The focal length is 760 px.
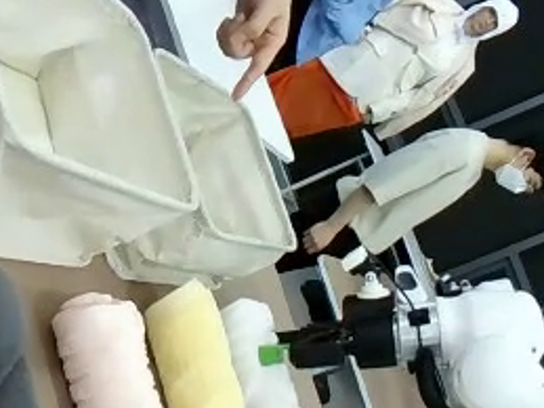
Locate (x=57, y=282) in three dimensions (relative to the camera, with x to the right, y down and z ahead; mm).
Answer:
(-192, 70, 662)

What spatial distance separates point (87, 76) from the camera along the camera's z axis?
730mm

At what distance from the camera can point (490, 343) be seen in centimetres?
80.1

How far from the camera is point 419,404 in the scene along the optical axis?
2.410 m

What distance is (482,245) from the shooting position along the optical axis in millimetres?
4249

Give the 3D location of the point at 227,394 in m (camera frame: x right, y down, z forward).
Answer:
(-0.043, 0.189, 0.741)

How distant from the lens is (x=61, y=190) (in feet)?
1.706

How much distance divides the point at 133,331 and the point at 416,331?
381 millimetres

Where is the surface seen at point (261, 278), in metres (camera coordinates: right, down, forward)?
(-0.016, 0.120, 1.222)

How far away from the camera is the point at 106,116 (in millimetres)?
720

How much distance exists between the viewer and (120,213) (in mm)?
607

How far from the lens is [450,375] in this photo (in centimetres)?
83.6

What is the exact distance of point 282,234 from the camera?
0.994 meters
